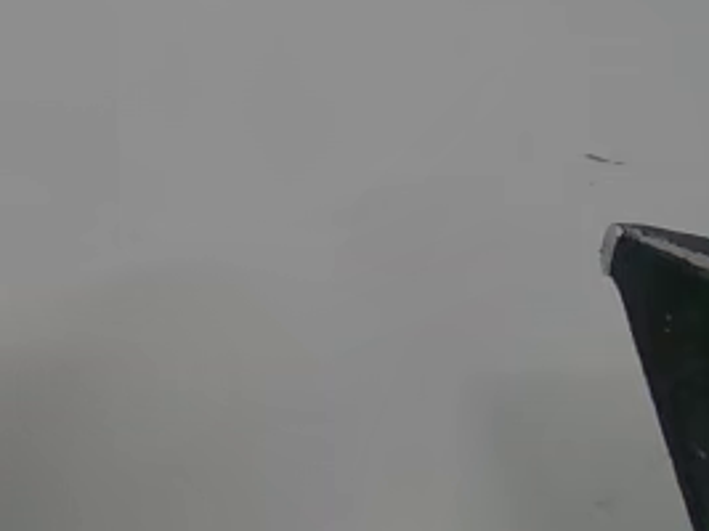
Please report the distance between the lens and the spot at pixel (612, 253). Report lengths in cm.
10.9 centimeters
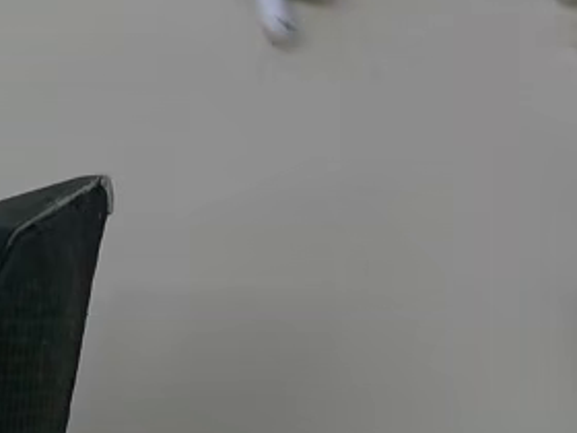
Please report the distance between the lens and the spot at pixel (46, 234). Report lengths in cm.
8.4 centimeters
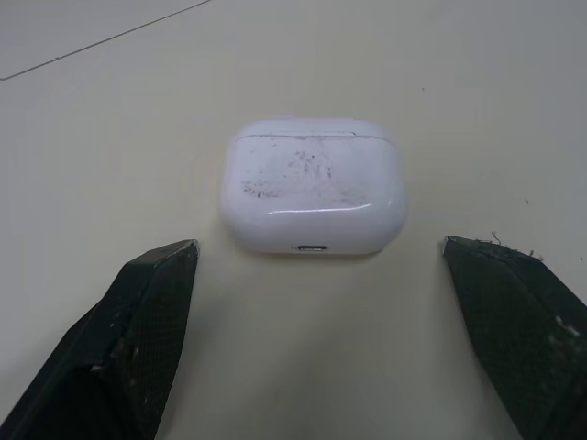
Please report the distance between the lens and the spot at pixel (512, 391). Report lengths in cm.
7.0 centimeters
